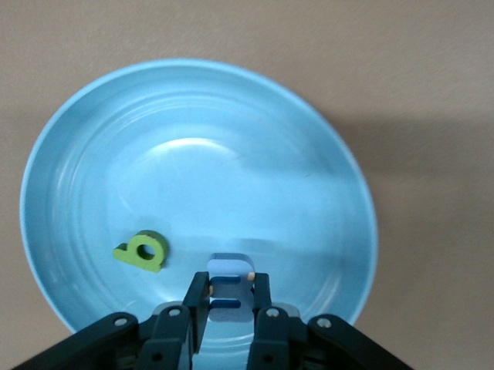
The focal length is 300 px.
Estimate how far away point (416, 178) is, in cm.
16.8
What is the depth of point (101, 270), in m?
0.20
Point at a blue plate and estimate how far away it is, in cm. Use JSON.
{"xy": [197, 152], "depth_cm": 17.2}
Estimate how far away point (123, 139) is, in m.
0.17
